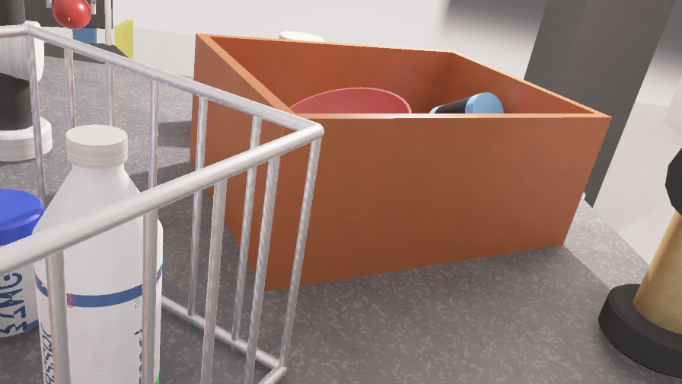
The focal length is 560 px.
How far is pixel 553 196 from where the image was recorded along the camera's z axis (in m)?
0.654

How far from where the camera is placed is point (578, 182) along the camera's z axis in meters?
0.664

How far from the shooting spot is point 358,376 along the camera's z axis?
17.41 inches

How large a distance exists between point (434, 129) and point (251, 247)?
0.210 m

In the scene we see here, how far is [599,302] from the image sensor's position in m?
0.599

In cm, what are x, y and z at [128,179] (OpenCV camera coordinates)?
(-11.8, -0.7, 31.1)

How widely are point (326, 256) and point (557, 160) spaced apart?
0.289 meters

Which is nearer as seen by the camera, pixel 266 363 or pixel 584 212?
pixel 266 363

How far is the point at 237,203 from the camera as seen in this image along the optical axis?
0.579 meters

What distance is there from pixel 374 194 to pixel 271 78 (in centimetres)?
28.9

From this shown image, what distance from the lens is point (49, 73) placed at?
988 mm

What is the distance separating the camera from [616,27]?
77.86 inches

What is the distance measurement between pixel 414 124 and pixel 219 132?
9.01 inches

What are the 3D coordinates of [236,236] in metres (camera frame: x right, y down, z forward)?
(-0.110, 0.047, 0.589)

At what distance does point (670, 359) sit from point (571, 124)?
0.253 m

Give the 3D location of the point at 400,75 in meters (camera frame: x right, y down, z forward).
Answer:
(0.089, -0.173, 0.829)

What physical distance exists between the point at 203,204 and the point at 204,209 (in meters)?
0.013

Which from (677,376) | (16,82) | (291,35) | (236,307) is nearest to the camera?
(236,307)

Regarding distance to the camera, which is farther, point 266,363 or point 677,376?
point 677,376

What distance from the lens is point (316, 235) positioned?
51.8cm

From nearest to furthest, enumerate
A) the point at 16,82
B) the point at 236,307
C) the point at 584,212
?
the point at 236,307
the point at 16,82
the point at 584,212

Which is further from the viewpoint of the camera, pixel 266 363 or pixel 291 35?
pixel 291 35

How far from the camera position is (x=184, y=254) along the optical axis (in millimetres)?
555
